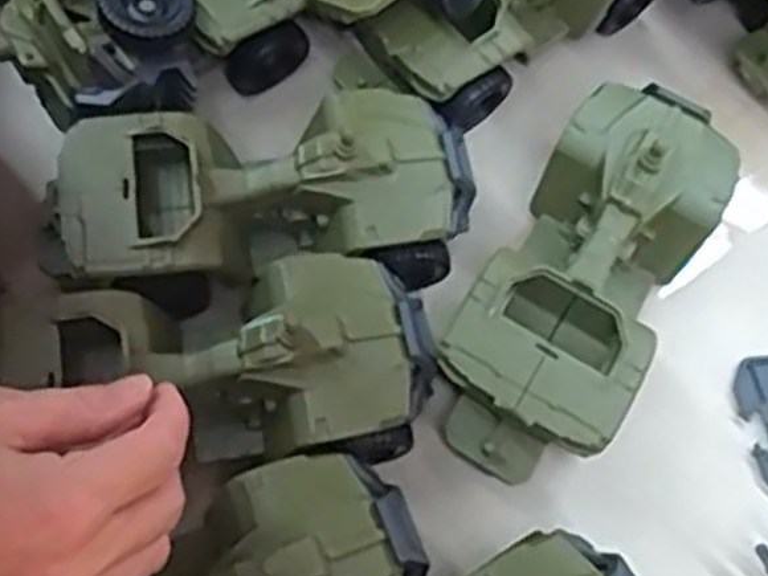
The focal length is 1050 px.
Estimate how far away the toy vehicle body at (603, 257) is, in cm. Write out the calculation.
Endpoints: (674, 95), (485, 471)
Physical size ≈ 19.3 cm
Size in the image = sqrt((674 - 485)^2 + (471 - 95)^2) = 421 px
Depth = focal length * physical size / size in the image = 1050 * 19.3 / 421 = 48.1 cm
